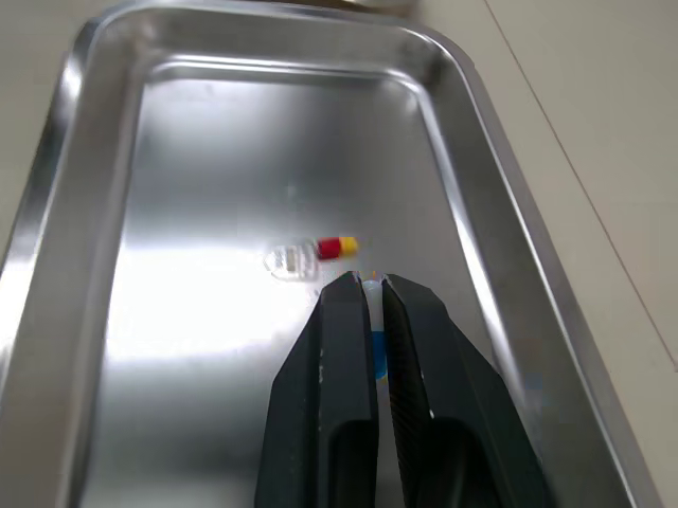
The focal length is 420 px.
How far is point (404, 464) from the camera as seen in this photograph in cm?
7.3

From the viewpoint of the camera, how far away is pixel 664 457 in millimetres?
166

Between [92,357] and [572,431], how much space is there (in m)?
0.17

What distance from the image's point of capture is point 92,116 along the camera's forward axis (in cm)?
17.9

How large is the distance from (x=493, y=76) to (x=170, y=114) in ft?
0.69

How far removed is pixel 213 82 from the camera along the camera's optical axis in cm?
22.5

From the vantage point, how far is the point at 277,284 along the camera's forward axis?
0.567 feet

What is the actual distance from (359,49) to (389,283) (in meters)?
0.20

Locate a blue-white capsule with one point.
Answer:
(375, 336)

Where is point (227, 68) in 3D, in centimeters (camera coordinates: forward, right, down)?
(23.3, -6.3, -10.7)

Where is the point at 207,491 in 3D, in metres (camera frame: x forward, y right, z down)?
(0.132, -0.043, 0.076)

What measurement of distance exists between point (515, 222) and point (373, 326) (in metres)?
0.12

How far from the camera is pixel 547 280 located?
0.17 metres

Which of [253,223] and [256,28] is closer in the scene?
[253,223]

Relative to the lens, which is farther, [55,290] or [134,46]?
[134,46]

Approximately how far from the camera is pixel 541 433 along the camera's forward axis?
15.7cm

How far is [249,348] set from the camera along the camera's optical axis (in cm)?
15.7

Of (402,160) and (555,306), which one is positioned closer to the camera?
(555,306)
